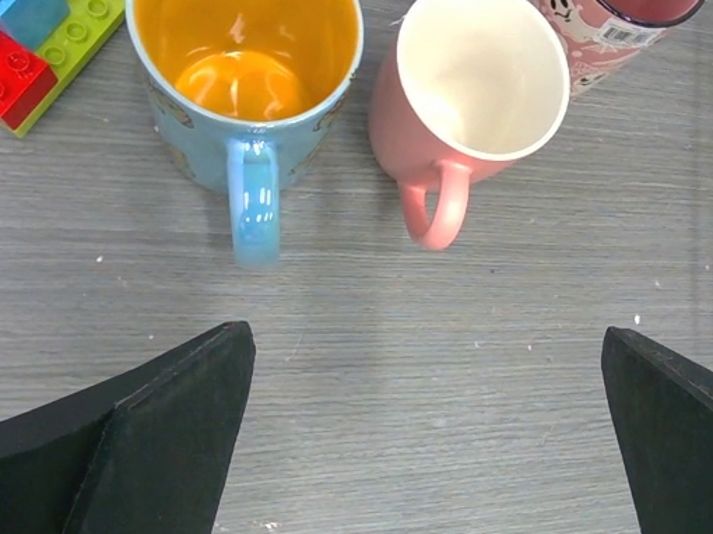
breadth of the blue handle @ (252, 165)	18 mm
the blue handle @ (252, 165) to the pink mug @ (471, 85) straight line	153 mm
the blue handle @ (252, 165) z distance from camera	225 mm
